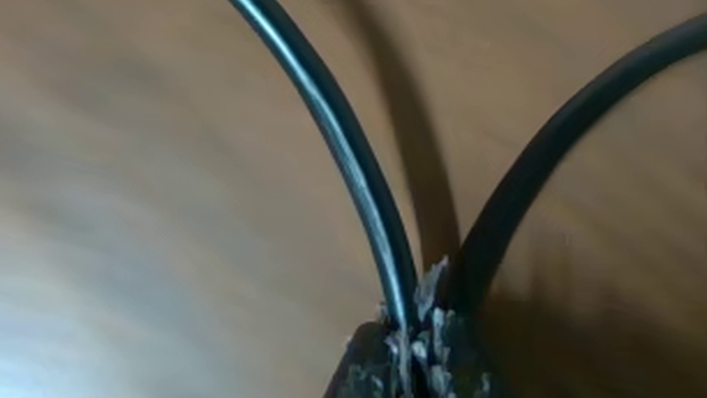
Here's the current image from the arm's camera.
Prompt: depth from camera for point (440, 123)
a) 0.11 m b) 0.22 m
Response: a)

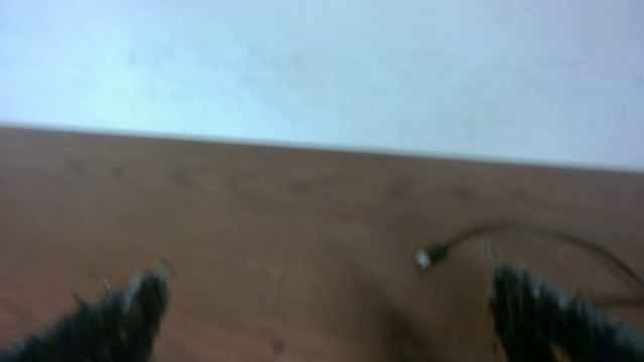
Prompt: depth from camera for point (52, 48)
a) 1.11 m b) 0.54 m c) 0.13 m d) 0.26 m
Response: b)

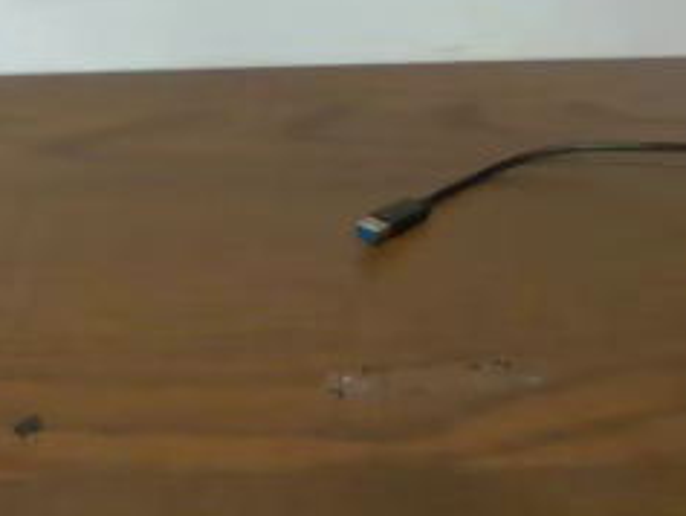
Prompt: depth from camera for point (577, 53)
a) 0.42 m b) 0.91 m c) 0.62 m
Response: c)

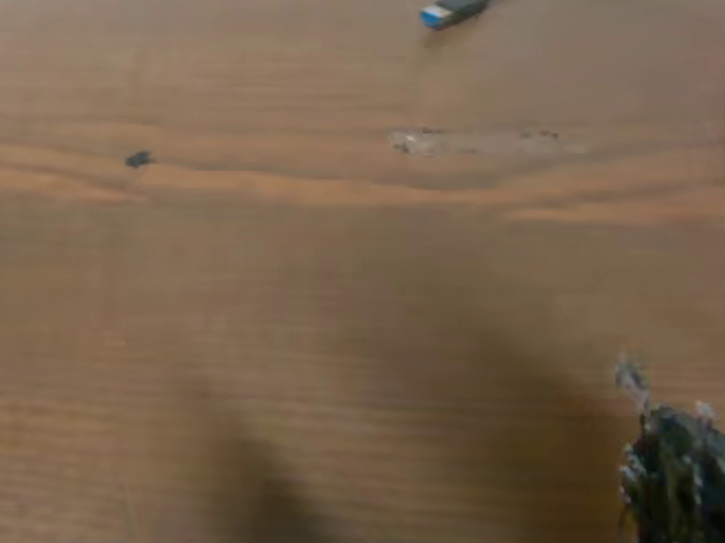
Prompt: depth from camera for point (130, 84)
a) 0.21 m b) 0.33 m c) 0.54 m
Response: b)

